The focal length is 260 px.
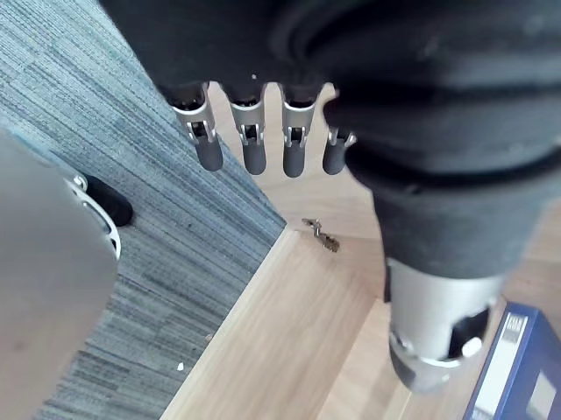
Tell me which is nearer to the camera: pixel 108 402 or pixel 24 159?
pixel 24 159

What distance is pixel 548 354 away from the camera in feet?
1.151

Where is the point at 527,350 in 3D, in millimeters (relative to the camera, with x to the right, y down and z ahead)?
(302, 168, 335)

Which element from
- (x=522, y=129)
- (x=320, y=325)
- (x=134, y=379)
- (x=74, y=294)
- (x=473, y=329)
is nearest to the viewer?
(x=522, y=129)

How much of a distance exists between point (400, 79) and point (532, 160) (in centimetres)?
2.3

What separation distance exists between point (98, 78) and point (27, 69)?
107mm

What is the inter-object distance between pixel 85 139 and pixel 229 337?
1.636 feet

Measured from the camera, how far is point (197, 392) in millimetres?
577

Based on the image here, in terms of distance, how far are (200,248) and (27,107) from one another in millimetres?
399

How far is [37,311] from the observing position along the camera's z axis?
0.107 metres

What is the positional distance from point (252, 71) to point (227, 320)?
2.150 ft

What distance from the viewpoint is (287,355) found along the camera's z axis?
66.4 cm

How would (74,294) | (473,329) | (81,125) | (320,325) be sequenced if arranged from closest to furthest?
(473,329) → (74,294) → (81,125) → (320,325)

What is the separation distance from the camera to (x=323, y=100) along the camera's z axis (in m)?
0.297

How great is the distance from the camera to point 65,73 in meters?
0.485

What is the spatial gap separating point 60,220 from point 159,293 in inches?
20.06

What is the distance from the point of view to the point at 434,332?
2.51 inches

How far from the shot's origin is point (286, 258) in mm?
659

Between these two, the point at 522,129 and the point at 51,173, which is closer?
the point at 522,129

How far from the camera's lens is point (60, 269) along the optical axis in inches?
4.64

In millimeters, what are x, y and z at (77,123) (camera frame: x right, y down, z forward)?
(-394, -177, 497)

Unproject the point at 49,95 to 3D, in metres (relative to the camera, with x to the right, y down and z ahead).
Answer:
(-0.430, -0.221, 0.475)

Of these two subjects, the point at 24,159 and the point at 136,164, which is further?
the point at 136,164
